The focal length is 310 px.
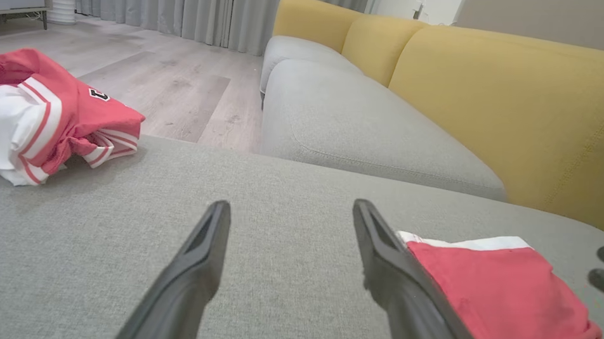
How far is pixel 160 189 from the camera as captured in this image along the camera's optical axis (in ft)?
1.027

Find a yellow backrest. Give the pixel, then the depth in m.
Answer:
(537,108), 0.782 m

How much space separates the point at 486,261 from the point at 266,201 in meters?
0.217

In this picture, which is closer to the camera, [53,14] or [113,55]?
[113,55]

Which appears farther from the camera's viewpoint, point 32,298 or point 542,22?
point 542,22

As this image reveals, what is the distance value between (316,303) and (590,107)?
0.781m

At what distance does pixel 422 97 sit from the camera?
4.352 ft

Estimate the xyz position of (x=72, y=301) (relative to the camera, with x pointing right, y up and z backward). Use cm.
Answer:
(-14.9, -8.6, -18.8)

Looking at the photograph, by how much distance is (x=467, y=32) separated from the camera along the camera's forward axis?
123.0 centimetres

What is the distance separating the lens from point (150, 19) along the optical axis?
3.364 m

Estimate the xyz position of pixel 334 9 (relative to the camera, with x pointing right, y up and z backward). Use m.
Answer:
(0.279, 1.374, -2.717)

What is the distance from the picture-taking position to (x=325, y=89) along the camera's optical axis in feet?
3.339

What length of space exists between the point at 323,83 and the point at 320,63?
604 mm

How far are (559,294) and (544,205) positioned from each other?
0.600 metres

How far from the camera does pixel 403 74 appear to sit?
1.549 metres

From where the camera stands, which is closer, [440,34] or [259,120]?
[440,34]

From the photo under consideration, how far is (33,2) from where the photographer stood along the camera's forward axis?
2.122 metres

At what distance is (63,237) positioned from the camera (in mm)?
229

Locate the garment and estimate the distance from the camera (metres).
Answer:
(512, 304), 0.235 metres
